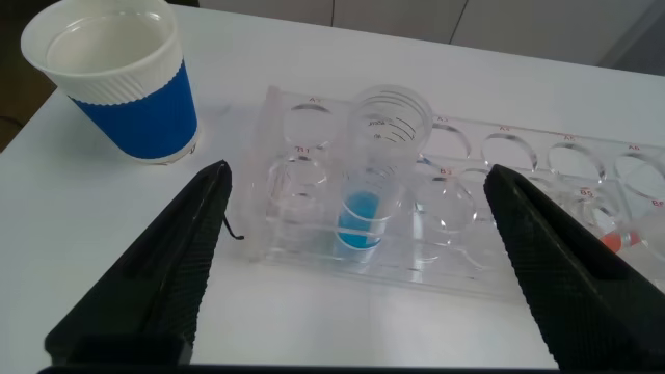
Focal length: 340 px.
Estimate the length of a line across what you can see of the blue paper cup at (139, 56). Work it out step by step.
True size ≈ 7.3 cm
Edges: (85, 113), (175, 19)
Size in pixels = √((175 - 85)² + (113 - 19)²) = 130 px
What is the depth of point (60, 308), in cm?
18.9
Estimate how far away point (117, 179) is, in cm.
23.2
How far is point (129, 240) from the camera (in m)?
0.211
